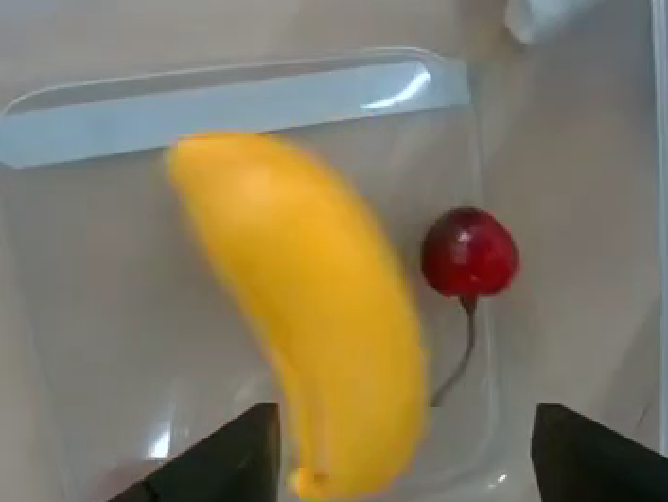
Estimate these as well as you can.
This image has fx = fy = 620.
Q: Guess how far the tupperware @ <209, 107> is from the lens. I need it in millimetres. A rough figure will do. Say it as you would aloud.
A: one hundred fifty-one millimetres
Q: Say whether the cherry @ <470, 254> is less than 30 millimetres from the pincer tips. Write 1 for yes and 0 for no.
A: 0
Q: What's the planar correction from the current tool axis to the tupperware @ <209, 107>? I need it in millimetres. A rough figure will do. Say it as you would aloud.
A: left by forty-eight millimetres, up by fifty-five millimetres
